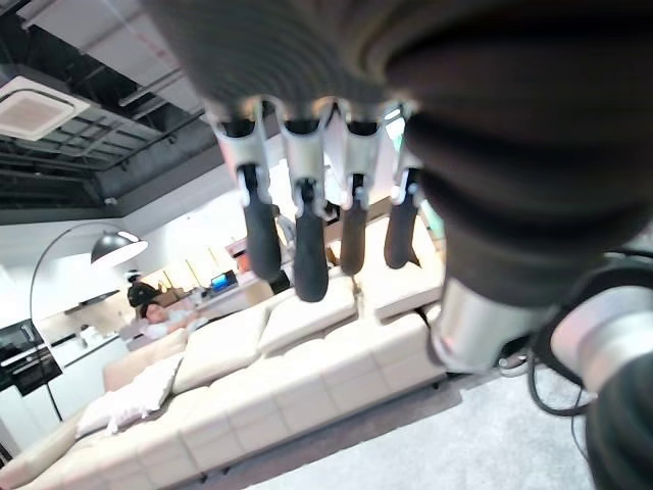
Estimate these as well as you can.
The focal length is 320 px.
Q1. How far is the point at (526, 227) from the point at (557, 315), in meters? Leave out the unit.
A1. 0.088

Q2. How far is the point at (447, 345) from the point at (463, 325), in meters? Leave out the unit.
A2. 0.024

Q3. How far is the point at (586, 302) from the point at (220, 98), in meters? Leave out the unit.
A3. 0.163

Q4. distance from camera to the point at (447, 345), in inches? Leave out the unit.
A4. 6.2

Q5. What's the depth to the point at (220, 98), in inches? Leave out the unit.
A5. 3.2

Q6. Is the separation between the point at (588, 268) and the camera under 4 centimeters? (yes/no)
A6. no

